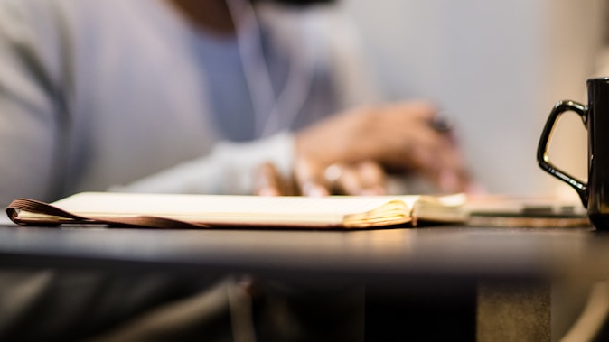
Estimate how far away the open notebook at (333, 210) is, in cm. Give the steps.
Edges: (9, 206), (585, 214)
Real size ≈ 35.5 cm
Size in the image = sqrt((585 - 9)^2 + (214 - 206)^2) = 576 px
Focal length ≈ 2130 px
Depth = focal length * real size / size in the image = 2130 * 35.5 / 576 = 131.3 cm
